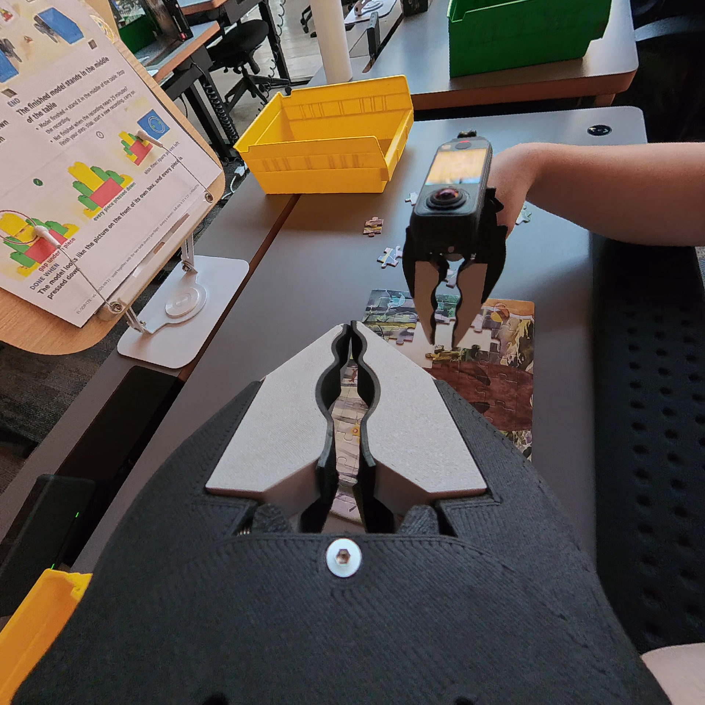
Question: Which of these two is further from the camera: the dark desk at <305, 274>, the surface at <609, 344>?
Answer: The dark desk at <305, 274>.

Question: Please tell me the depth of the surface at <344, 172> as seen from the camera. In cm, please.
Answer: 53.6 cm.

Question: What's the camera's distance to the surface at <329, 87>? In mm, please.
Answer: 599 mm.

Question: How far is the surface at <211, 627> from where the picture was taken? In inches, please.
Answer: 1.7 in.

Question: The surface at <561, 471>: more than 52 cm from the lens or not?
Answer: No.

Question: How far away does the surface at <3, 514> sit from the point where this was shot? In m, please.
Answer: 0.387 m.

